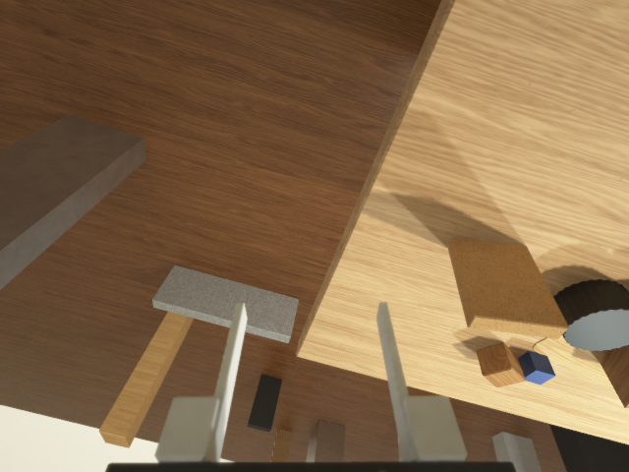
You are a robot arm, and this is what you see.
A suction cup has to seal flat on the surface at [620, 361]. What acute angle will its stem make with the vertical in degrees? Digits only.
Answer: 90
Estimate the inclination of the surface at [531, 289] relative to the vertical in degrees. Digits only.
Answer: 0
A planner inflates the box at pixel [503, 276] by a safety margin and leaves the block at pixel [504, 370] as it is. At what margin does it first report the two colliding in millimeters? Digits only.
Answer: 125
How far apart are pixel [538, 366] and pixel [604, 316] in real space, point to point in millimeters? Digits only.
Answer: 107
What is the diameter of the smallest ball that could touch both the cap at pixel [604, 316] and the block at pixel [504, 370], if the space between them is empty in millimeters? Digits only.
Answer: 59
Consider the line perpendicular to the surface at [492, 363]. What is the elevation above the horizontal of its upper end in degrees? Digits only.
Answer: 0
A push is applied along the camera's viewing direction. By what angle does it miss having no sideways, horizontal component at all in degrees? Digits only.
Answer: 41
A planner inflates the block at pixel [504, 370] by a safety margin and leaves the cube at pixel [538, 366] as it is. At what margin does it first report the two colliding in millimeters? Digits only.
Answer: 4
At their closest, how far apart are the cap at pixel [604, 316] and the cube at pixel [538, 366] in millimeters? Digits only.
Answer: 58
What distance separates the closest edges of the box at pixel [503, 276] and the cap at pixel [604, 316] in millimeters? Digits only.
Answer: 58
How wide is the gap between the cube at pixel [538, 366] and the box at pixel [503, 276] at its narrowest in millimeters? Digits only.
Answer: 144
